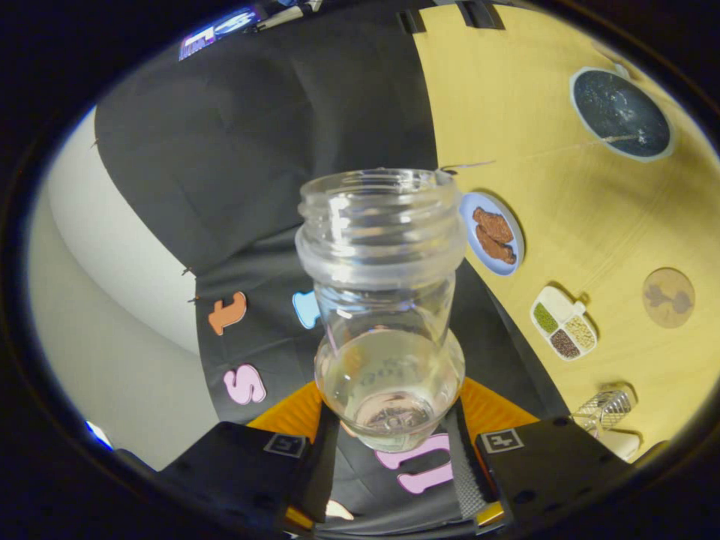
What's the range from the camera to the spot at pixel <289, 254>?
99.5 cm
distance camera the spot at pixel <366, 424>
8.9 cm
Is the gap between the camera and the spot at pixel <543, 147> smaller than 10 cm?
no
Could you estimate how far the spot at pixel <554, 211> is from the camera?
26.5 cm
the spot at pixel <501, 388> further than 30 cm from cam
yes
